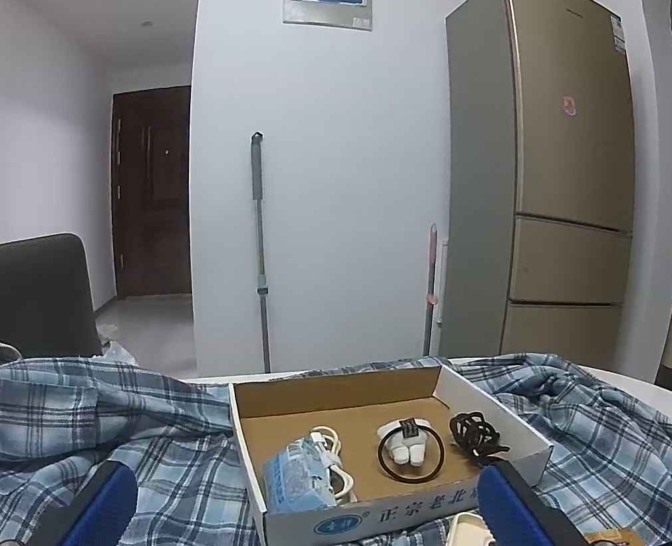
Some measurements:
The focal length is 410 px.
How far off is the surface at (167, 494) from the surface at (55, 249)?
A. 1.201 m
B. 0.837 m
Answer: B
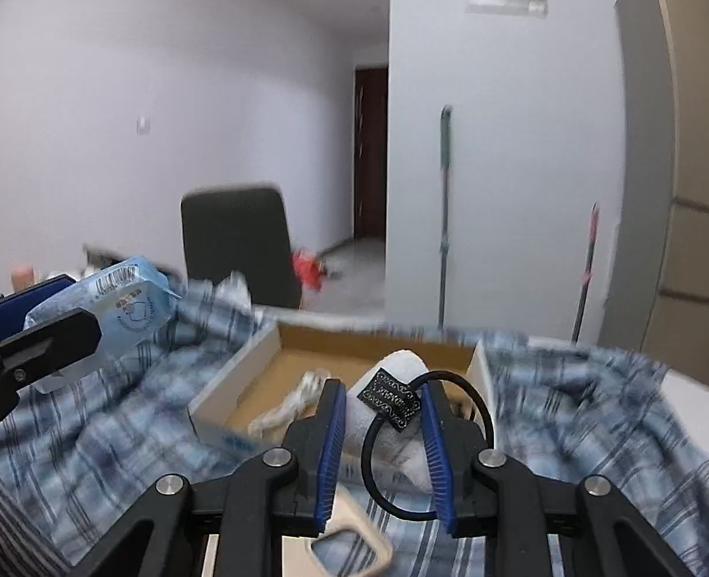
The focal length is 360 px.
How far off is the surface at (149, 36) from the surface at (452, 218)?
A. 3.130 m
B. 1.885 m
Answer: B
